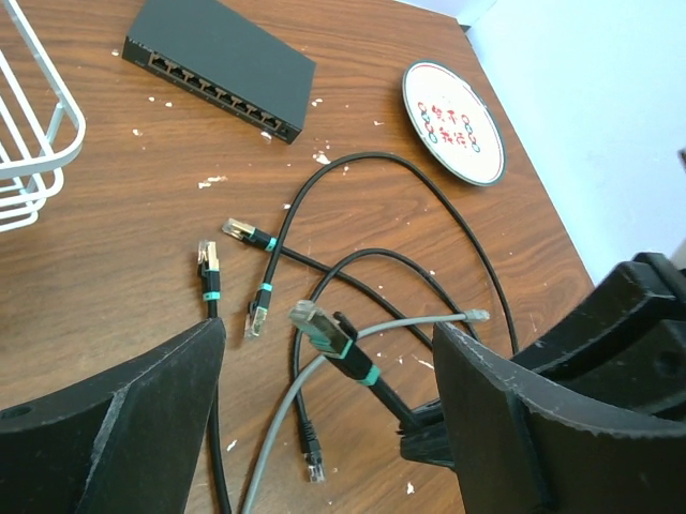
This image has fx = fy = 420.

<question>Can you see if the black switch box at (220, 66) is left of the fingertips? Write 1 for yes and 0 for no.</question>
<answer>1</answer>
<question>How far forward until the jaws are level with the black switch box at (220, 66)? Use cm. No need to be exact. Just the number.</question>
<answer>29</answer>
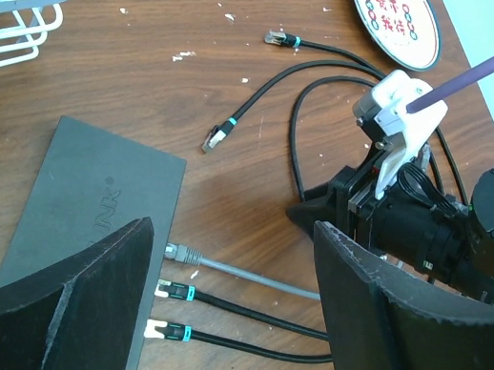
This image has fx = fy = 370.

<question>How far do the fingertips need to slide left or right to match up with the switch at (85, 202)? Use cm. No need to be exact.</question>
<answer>left 11</answer>
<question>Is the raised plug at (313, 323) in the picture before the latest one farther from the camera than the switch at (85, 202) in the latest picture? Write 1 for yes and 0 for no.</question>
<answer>0</answer>
